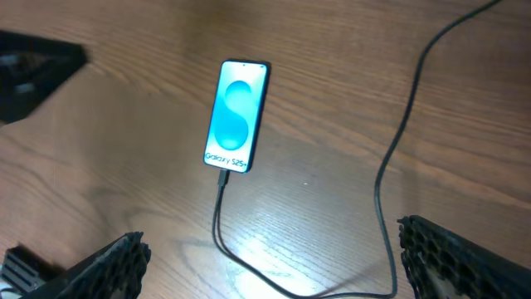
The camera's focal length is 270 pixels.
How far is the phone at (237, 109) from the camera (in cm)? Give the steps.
Actual size ≈ 15.7 cm
Endpoints: (225, 168), (247, 61)
Size in pixels = √((247 - 225)² + (168 - 61)²) = 109 px
Depth = focal length · actual size / size in pixels = 270 · 15.7 / 109 = 38.9 cm
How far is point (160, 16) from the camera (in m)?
0.447
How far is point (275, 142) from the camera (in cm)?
37.8
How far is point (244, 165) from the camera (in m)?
0.381
